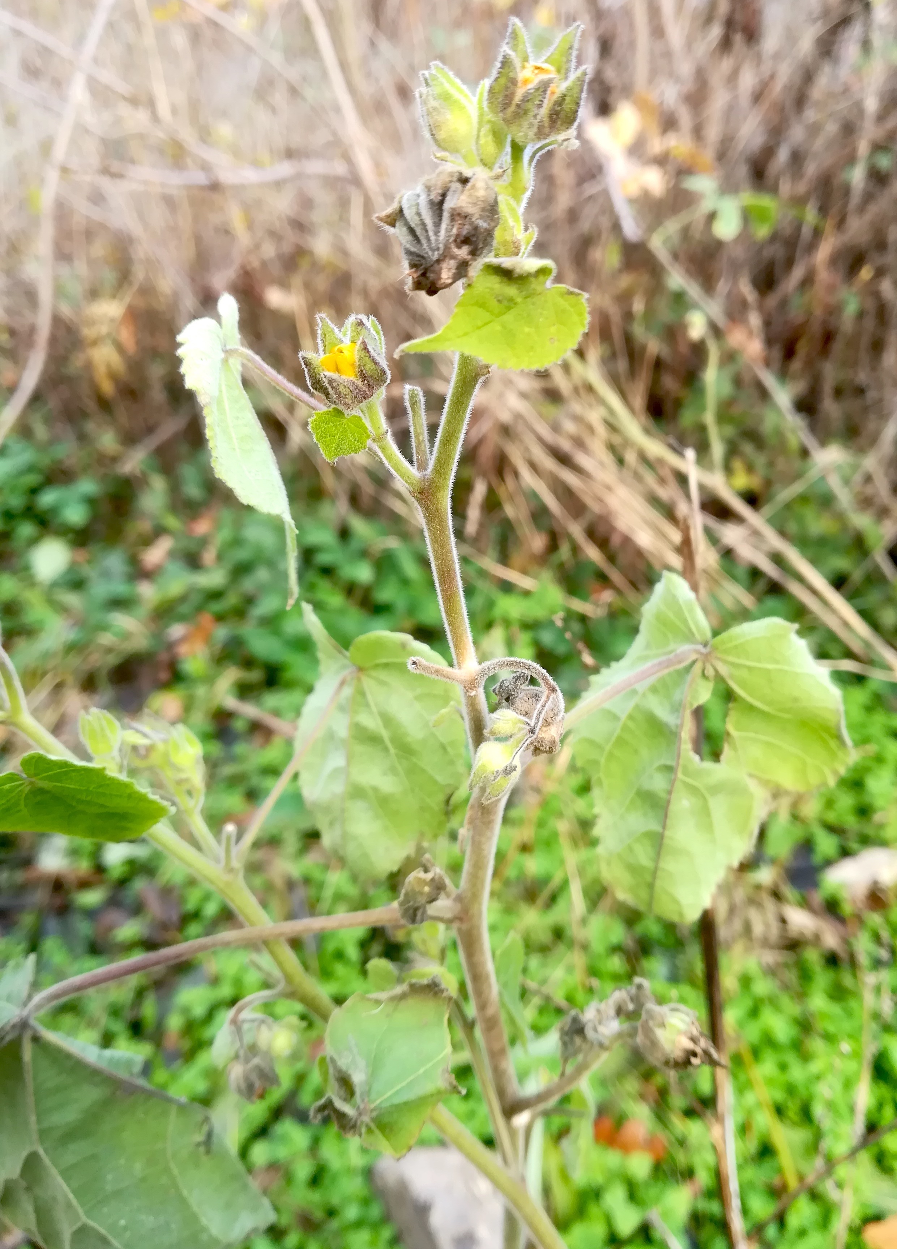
Give me the range from the camera to the dried seed capsule at (444, 226). Measure in m.
About 0.107 meters.

Does point (468, 195) lie farther from the camera than point (371, 1061)? (yes/no)
No.

Could you tell me how far apart the dried seed capsule at (444, 226) and the green flower bud at (536, 89) really are, in m?
About 0.021 meters.

What depth would a depth sensor at the camera report for the green flower bud at (536, 89), in m?
About 0.113 meters.

how far away is point (371, 1061) from point (528, 116)
Measure in m.
About 0.125 meters.

Range to point (528, 116), in m?
About 0.115 meters.

What's the camera's distance to point (535, 99), in m?
About 0.114 meters.

